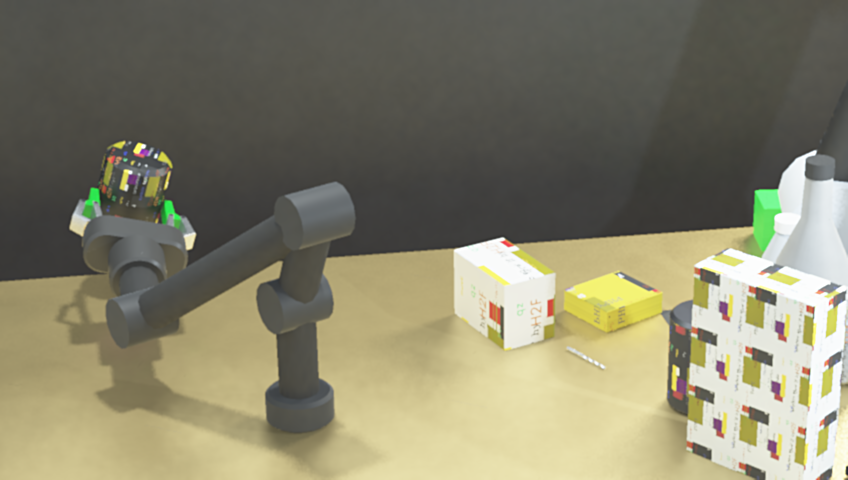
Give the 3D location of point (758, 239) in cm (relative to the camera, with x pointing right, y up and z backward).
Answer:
(43.1, 0.1, -252.5)

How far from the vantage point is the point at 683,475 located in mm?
2004

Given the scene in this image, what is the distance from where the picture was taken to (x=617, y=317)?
2.303 meters

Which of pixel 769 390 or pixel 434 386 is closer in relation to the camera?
pixel 769 390

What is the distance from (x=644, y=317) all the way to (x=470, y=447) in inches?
14.37

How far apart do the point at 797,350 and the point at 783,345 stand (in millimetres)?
16

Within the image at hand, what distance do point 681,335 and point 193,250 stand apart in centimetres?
85.5

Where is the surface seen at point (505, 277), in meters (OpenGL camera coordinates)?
(0.094, -0.043, -2.249)

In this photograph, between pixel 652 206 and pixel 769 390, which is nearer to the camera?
pixel 769 390

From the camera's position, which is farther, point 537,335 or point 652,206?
point 652,206

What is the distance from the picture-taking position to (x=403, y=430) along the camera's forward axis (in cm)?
209.9

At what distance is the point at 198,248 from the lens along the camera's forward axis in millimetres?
2693

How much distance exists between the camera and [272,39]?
258.7 cm

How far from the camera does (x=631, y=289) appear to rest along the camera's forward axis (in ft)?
7.690

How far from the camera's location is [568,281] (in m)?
2.433

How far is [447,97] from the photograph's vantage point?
2654 millimetres

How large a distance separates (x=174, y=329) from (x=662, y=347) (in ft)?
1.845
